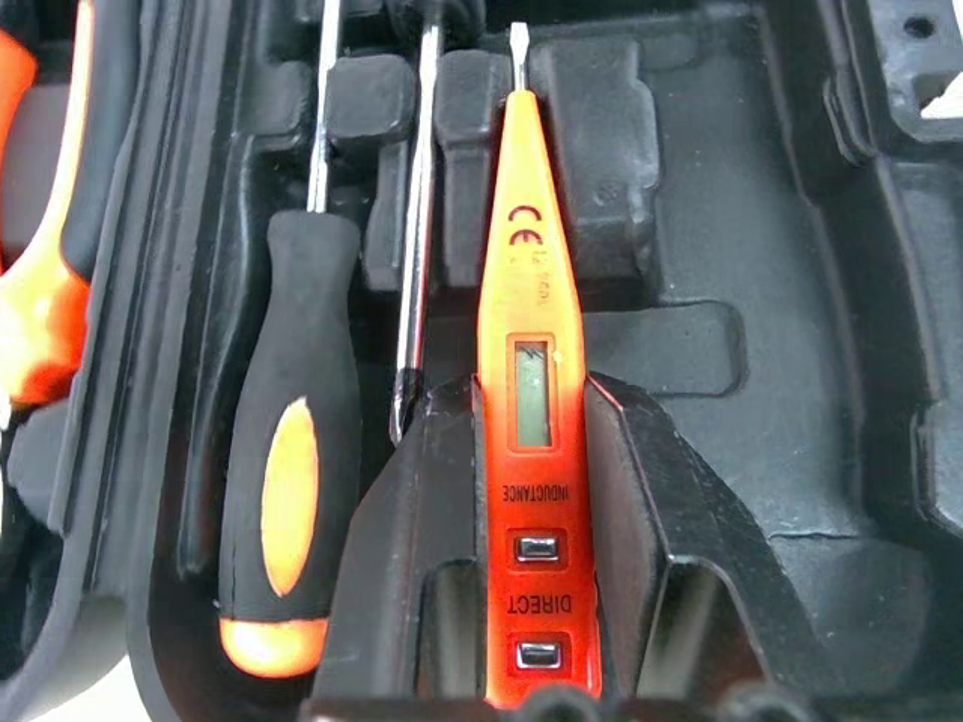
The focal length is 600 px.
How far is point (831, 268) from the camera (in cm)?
11.5
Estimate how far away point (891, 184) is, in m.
0.101
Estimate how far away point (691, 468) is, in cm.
7.0
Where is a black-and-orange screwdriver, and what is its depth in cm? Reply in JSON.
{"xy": [295, 447], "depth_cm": 10.2}
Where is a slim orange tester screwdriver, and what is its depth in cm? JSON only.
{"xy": [543, 597], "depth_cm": 8.4}
